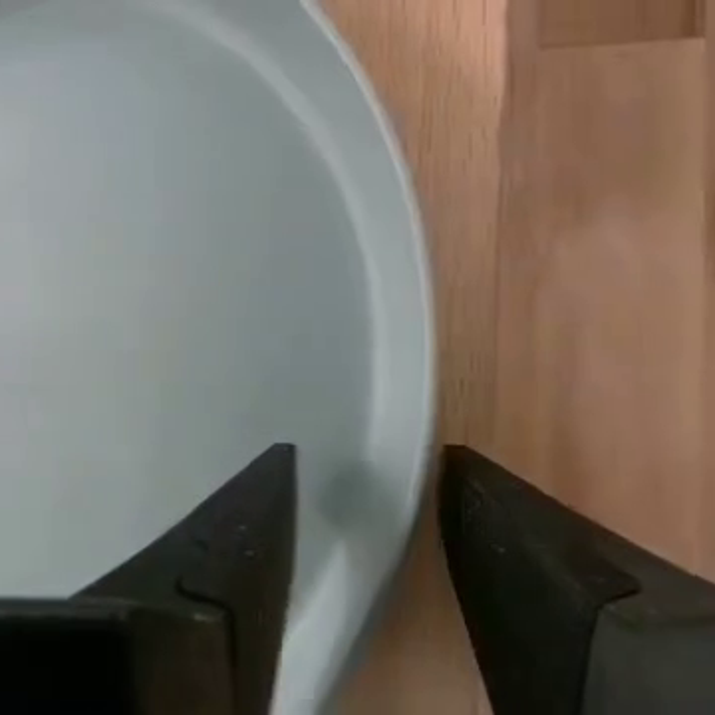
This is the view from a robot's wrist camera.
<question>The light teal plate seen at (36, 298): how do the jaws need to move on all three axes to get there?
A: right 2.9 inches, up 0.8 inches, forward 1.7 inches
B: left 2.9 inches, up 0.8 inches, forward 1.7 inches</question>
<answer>B</answer>
